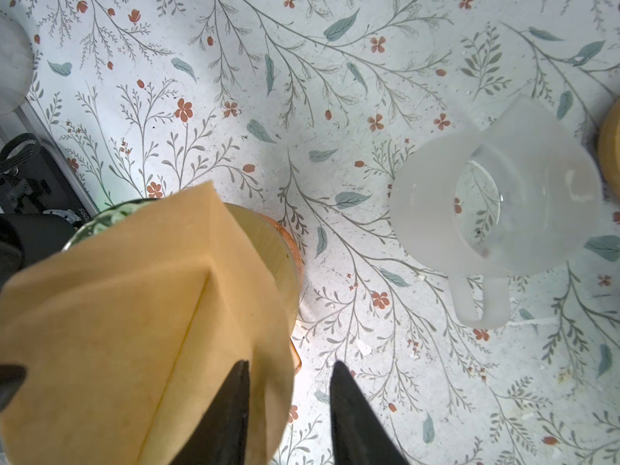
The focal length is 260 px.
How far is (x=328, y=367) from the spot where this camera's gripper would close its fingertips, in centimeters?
16.9

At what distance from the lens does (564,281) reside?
23.5 centimetres

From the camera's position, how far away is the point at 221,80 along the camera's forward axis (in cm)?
23.6

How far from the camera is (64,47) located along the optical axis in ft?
0.79

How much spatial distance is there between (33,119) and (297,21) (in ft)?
0.93

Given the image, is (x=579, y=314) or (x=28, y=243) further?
(x=579, y=314)

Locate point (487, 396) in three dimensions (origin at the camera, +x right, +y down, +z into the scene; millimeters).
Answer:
(153, 134, 242)

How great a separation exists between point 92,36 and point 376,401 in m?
0.43

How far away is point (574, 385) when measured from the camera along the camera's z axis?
239mm

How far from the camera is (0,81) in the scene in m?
0.22

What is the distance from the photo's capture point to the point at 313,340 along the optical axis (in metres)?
0.25

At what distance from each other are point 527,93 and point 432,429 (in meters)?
0.28

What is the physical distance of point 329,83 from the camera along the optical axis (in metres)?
0.23

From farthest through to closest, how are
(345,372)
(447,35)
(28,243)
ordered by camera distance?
(447,35), (28,243), (345,372)

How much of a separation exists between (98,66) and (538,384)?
0.49m

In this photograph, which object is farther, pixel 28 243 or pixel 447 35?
pixel 447 35

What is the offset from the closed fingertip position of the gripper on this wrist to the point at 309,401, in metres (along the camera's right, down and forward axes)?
(0.007, 0.100, 0.154)

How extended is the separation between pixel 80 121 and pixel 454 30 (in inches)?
14.07

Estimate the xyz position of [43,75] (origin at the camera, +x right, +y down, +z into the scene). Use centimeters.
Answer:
(-27.2, -15.0, 24.2)

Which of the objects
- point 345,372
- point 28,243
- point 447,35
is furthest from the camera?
point 447,35

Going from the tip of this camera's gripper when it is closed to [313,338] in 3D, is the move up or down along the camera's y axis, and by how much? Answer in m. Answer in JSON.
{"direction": "down", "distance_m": 0.044}

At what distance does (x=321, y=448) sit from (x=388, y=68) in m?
0.33

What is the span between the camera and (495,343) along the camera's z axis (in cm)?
24.0

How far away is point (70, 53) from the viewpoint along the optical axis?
240 mm

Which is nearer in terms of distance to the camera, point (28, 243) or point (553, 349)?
point (28, 243)

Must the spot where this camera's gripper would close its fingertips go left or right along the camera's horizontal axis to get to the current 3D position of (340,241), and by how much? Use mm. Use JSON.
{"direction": "right", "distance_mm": 35}

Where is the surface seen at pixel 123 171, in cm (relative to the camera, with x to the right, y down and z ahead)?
(-18.6, -5.7, 24.4)
